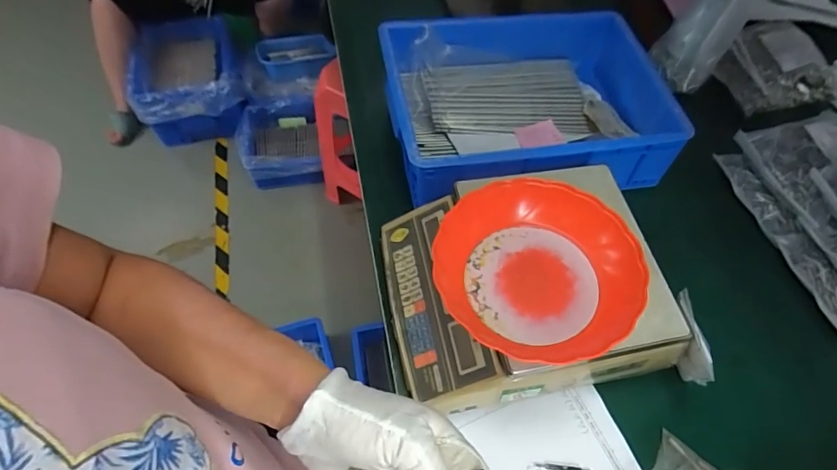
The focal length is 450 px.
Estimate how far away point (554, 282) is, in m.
0.455
